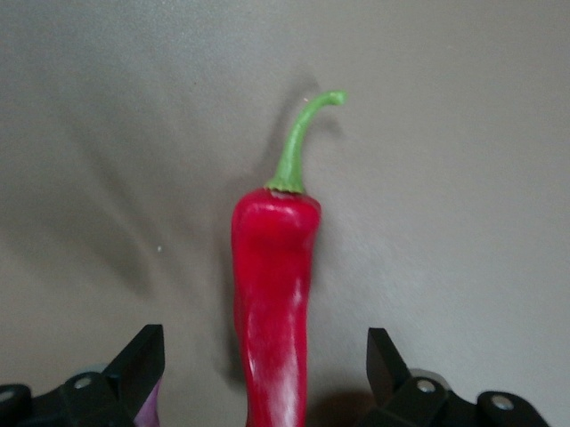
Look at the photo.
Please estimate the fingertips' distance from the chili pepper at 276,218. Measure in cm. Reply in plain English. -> The gap from the gripper tips to the chili pepper at 276,218 is around 6.4 centimeters.
